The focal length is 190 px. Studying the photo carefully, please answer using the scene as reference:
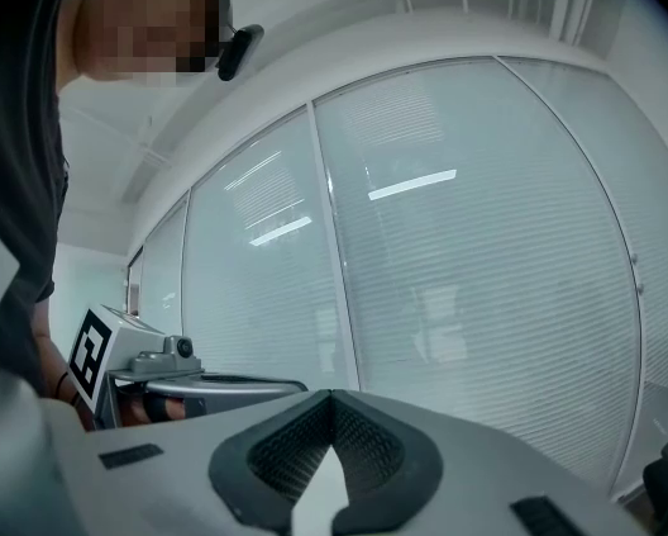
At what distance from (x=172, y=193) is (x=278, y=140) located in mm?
1174

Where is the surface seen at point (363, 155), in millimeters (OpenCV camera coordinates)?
(113, -440, 698)

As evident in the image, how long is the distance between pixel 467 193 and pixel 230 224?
39.88 inches

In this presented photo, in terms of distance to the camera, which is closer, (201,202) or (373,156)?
(373,156)

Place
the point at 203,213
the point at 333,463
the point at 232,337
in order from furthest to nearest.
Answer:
the point at 203,213
the point at 232,337
the point at 333,463

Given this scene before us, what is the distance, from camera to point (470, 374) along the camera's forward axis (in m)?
0.415

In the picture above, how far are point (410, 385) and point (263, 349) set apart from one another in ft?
1.768

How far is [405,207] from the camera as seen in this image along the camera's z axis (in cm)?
59.3

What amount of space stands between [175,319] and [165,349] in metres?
1.216

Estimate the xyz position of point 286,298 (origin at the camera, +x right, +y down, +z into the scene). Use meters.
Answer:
(-0.174, 0.110, 0.683)

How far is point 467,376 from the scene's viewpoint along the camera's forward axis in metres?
0.416

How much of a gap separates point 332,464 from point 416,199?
0.868m

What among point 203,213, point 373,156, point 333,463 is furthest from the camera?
point 203,213

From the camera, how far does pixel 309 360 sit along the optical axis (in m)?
0.597

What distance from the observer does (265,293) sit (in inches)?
28.64

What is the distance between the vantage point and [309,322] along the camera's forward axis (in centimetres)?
62.7

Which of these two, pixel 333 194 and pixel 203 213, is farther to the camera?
pixel 203 213

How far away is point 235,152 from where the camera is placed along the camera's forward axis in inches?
41.61

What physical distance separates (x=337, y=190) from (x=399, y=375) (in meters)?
0.665

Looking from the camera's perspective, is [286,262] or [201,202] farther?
[201,202]

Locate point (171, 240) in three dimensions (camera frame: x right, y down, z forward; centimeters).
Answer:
(-120.7, -23.6, 119.2)

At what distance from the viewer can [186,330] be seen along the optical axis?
0.906 metres

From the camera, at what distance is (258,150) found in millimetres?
969
